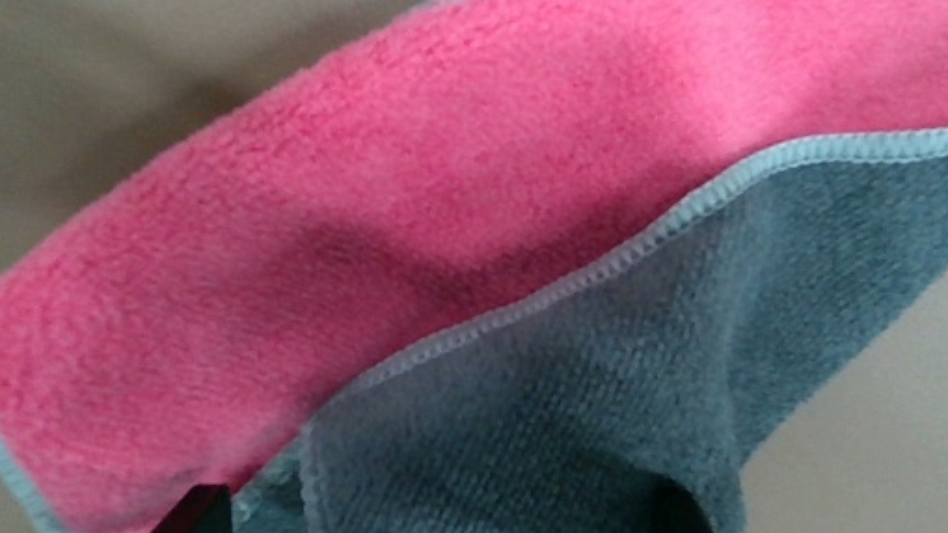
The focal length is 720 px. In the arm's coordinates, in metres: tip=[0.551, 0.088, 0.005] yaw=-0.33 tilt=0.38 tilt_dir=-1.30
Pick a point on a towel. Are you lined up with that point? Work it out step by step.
Towel: pixel (520, 263)
Going straight down, the gripper lands at: (450, 505)
Offset right in the image ~ 0.016 m
Offset up in the image ~ 0.057 m
Image right, in the arm's axes = (cos(yaw), sin(yaw)) = (cos(-0.33), sin(-0.33)) = (0.946, -0.324)
Image up, in the arm's axes = (-sin(yaw), cos(yaw)) = (0.324, 0.946)
Move = offset right * image right + offset up * image up = 0.016 * (0.946, -0.324) + 0.057 * (0.324, 0.946) = (0.034, 0.049) m
New position = tip + move = (0.551, 0.088) + (0.034, 0.049) = (0.585, 0.137) m
Length of the move = sqrt(0.034**2 + 0.049**2) = 0.060 m
Lined up (within 0.02 m)? 0.060 >= 0.02, so no
